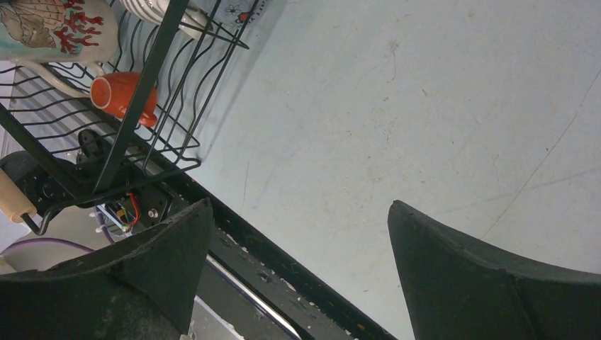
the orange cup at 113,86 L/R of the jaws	left
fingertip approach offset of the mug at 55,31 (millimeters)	263
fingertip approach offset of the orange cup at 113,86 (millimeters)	223
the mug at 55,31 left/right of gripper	left
